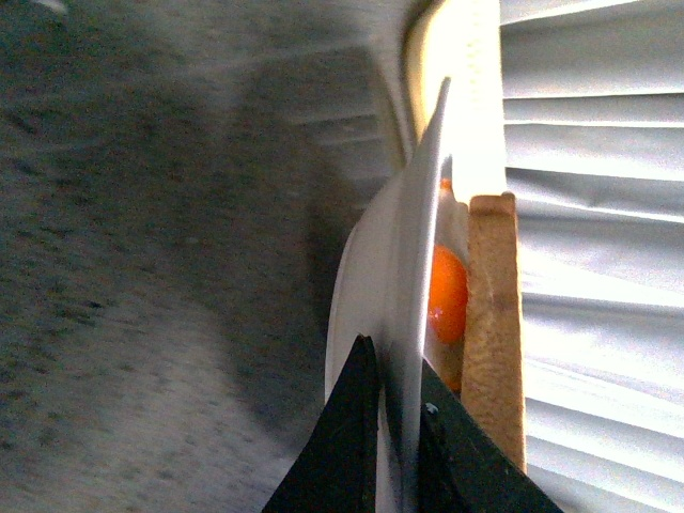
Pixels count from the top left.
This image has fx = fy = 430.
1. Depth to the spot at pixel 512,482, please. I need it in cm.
Looking through the camera, the spot at pixel 512,482 is about 6.1 cm away.
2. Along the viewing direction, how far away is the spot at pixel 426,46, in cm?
In this image, the depth of the spot at pixel 426,46 is roughly 23.6 cm.
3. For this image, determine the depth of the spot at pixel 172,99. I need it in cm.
The range from the camera to the spot at pixel 172,99 is 11.1 cm.
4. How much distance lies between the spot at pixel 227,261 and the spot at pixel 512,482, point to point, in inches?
The straight-line distance between the spot at pixel 227,261 and the spot at pixel 512,482 is 3.9 in.
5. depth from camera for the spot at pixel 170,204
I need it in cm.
The estimated depth of the spot at pixel 170,204 from the camera is 11.2 cm.
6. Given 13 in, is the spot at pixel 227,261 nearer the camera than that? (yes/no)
Yes.
